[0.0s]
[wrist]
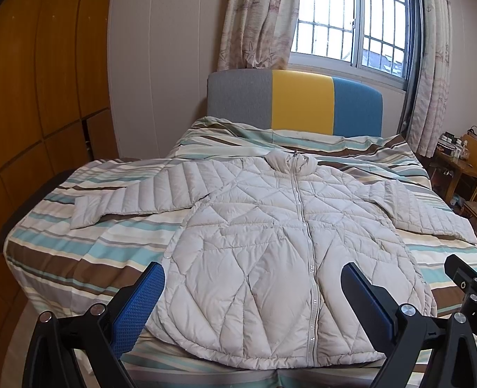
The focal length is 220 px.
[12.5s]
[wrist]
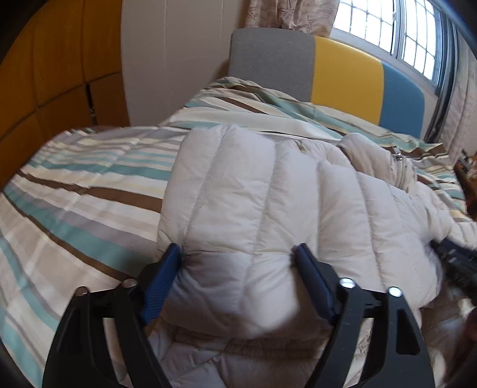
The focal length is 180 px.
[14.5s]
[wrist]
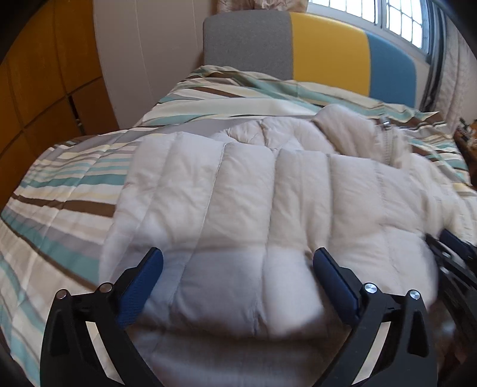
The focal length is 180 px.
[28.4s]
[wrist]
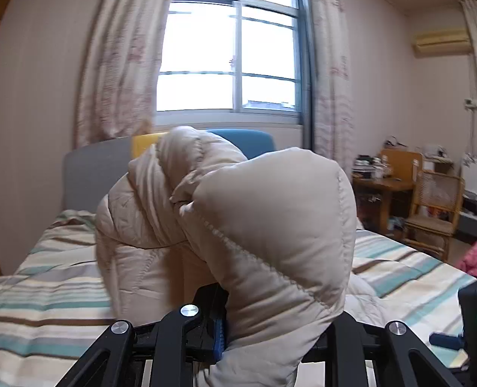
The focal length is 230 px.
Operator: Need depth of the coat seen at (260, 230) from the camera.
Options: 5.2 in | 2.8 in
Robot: 2.8 in
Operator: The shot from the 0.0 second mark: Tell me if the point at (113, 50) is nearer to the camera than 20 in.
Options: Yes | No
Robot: No
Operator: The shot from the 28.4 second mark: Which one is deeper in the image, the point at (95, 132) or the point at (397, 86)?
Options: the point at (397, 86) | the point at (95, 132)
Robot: the point at (397, 86)
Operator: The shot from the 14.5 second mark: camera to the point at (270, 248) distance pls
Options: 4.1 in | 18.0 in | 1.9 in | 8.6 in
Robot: 4.1 in
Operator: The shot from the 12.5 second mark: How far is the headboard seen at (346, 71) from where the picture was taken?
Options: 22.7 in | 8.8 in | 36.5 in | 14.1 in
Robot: 22.7 in
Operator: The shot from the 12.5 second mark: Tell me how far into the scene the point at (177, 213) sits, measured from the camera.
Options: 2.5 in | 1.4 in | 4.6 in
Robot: 4.6 in
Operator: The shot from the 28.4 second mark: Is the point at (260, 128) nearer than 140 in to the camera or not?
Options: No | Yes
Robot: Yes
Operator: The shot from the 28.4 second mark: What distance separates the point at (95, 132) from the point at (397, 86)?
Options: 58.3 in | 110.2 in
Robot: 110.2 in
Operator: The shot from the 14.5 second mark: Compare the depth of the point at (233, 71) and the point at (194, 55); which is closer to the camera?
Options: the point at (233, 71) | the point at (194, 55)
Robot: the point at (233, 71)
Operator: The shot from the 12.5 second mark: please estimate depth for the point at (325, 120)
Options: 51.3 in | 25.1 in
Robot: 25.1 in
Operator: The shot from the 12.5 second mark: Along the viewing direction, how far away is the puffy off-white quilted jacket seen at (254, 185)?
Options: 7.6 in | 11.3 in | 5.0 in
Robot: 5.0 in
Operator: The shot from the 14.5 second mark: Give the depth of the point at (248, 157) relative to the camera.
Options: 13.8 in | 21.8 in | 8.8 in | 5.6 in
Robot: 5.6 in
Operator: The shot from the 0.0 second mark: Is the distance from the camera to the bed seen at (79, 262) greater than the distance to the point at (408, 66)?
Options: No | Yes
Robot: No
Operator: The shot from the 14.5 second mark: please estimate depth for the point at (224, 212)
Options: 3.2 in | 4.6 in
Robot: 4.6 in
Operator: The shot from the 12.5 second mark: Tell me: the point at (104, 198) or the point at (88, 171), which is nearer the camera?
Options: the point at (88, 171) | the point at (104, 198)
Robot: the point at (104, 198)
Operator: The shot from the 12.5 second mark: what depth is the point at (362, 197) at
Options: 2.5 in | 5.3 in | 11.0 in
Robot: 5.3 in
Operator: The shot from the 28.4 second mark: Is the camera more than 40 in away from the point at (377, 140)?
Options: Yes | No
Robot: Yes
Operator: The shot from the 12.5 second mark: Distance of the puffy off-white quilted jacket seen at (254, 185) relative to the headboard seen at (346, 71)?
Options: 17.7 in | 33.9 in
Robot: 33.9 in
